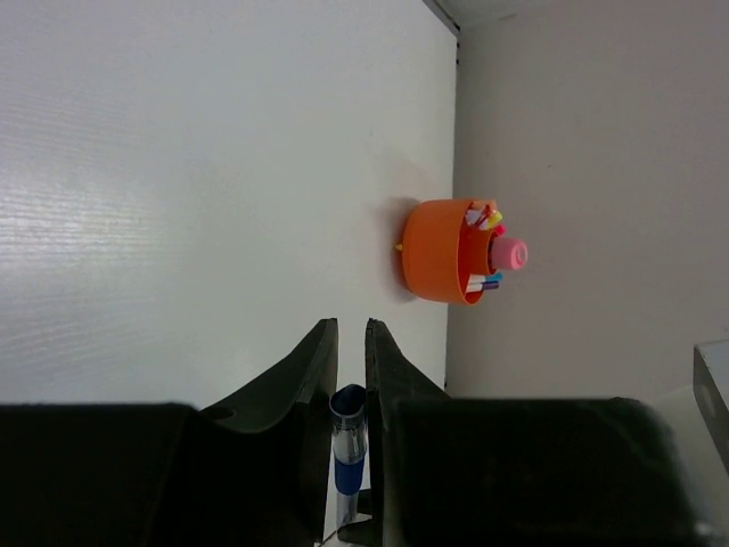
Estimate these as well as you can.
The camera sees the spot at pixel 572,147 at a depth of 75.7 centimetres.
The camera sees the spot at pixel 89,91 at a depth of 27.0 centimetres.
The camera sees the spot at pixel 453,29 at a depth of 77.8 centimetres.
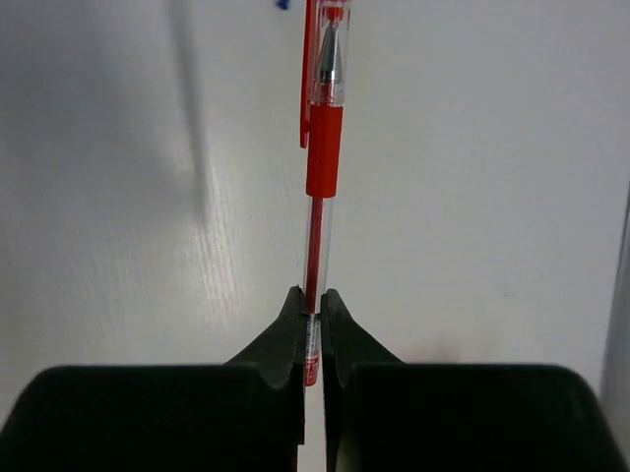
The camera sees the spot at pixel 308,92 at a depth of 11.6 centimetres.
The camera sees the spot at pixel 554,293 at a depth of 49.6 centimetres.
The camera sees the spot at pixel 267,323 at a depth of 33.0 centimetres.
